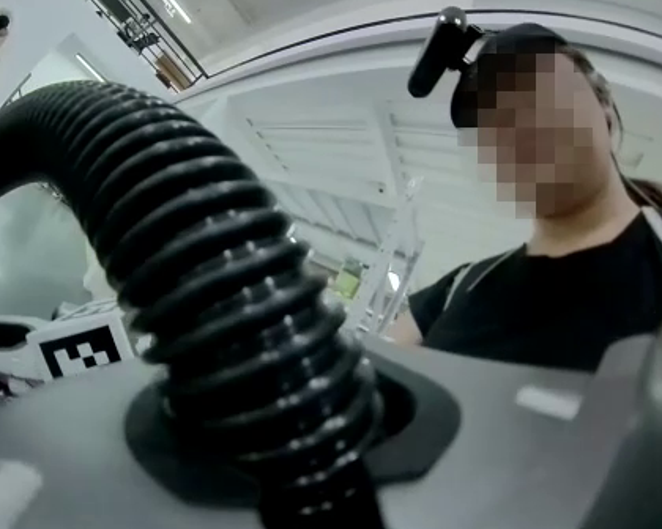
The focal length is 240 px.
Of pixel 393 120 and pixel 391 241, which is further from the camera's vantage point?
pixel 393 120

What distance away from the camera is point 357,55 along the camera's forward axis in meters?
1.261

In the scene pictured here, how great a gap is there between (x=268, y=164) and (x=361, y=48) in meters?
2.478

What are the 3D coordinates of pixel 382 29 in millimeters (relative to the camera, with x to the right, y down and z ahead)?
(430, -1529, 1121)

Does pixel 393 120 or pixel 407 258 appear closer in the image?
pixel 407 258

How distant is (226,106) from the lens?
1.999 meters

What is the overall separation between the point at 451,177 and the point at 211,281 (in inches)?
96.97

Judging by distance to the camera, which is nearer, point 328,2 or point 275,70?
point 275,70

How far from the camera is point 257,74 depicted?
1821 mm

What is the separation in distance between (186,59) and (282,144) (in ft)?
11.668

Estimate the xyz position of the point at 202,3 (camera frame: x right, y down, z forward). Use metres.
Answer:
(-3.297, -7.151, 3.441)

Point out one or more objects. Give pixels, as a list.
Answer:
- hose (229, 282)

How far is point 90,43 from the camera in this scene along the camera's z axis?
5.377 feet

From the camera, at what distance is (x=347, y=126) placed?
2.103 m

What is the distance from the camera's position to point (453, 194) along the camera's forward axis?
2.286 metres

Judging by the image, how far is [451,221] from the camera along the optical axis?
2.730 m

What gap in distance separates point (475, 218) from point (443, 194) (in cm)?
46.5

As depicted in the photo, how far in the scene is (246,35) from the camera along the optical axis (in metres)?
4.216
